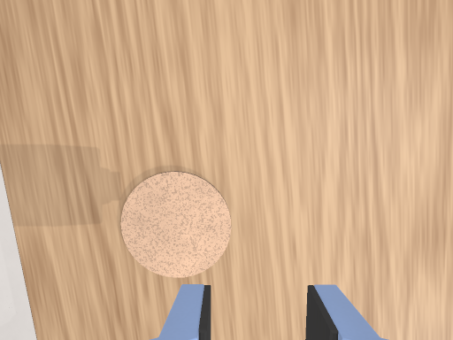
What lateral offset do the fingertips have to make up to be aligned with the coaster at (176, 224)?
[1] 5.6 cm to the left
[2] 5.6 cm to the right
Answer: [1] 5.6 cm to the left
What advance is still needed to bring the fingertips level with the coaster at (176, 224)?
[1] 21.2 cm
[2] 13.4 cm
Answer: [1] 21.2 cm
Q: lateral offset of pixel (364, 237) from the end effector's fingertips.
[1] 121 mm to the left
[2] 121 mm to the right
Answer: [2] 121 mm to the right
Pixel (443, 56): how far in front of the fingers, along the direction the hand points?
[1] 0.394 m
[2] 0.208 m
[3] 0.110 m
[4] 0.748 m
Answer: [2] 0.208 m
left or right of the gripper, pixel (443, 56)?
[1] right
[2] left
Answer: [1] right
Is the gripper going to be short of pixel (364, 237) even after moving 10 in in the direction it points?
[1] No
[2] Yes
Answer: [1] No
